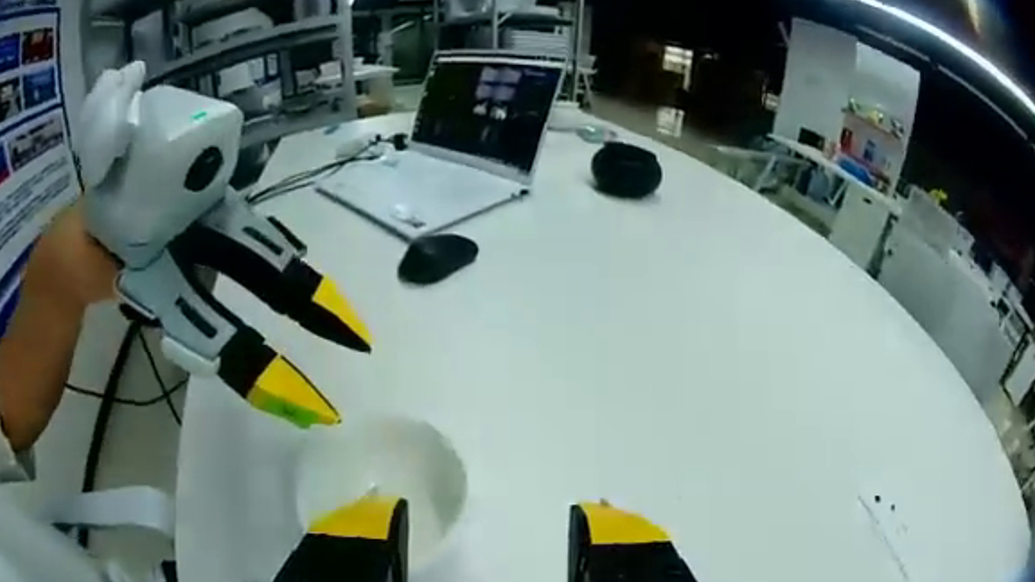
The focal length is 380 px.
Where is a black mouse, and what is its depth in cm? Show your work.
Pixel: (439, 259)
Edge pixels: (403, 259), (475, 259)
Size in the image = 475 - 403 = 72 px
True size ~ 8.6 cm
Depth = focal length * true size / size in the image = 380 * 8.6 / 72 = 45.4 cm
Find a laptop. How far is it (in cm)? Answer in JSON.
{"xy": [460, 135], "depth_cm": 67.5}
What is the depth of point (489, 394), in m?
0.318
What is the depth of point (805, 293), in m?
0.447
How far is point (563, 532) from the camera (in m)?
0.227
